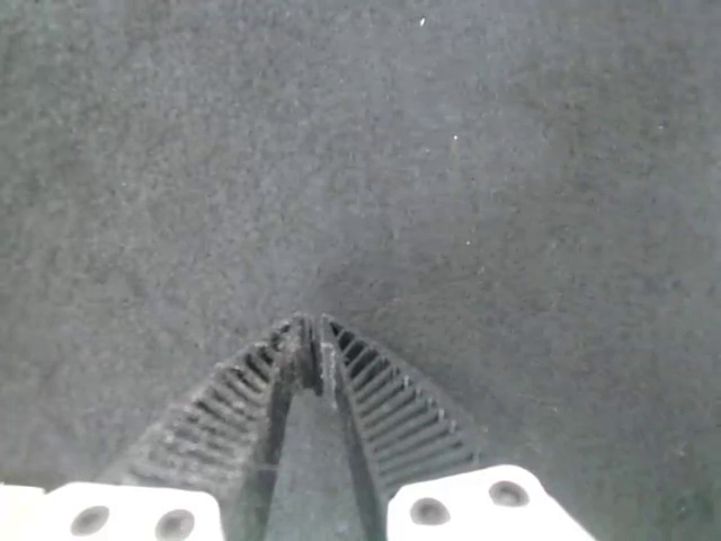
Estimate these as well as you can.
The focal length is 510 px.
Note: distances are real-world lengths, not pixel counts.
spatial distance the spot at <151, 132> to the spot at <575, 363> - 12.5 centimeters
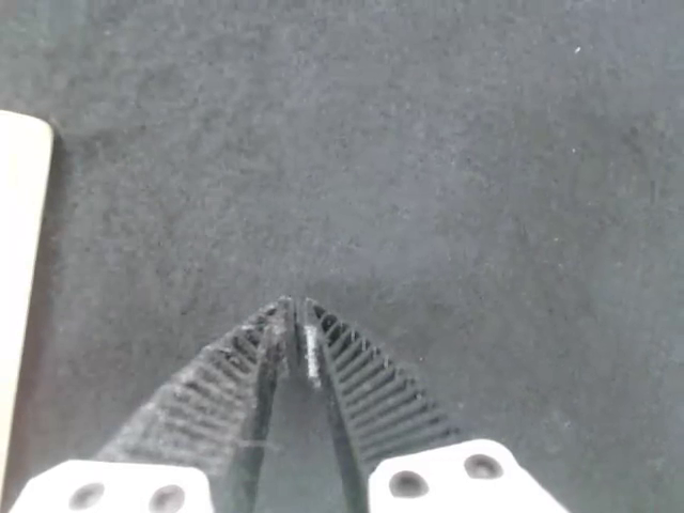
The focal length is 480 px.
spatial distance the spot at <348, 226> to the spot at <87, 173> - 7.0 centimeters
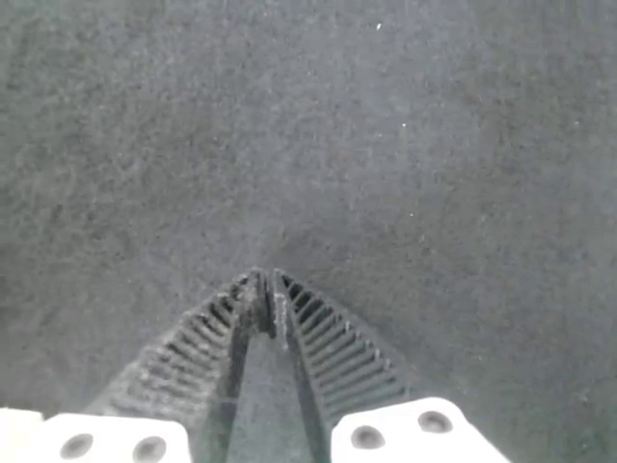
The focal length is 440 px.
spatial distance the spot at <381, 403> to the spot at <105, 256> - 9.2 centimeters
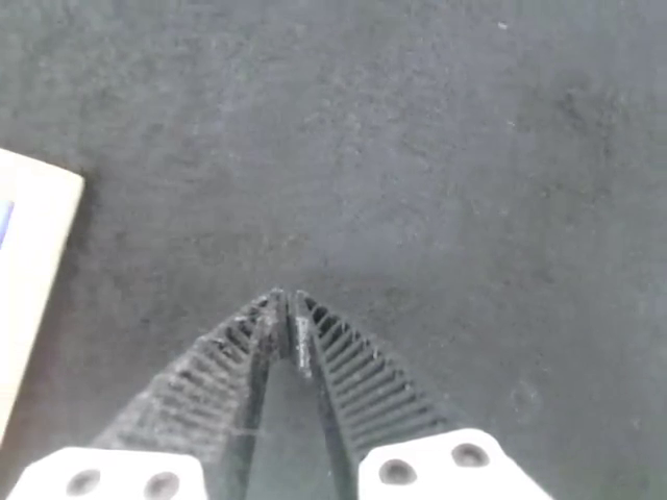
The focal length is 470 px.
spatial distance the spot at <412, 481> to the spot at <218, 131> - 10.3 centimeters
